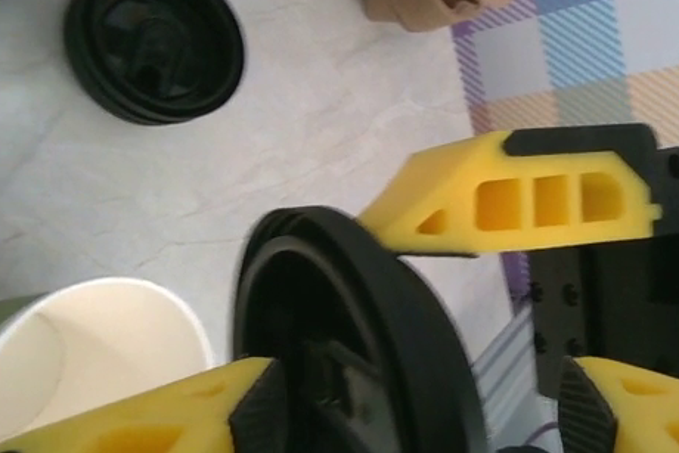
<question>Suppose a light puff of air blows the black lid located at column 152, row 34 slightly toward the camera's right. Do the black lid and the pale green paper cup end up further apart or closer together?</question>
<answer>further apart</answer>
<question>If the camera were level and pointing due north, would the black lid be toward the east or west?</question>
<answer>west</answer>
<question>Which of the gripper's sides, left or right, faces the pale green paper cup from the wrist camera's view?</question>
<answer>left</answer>
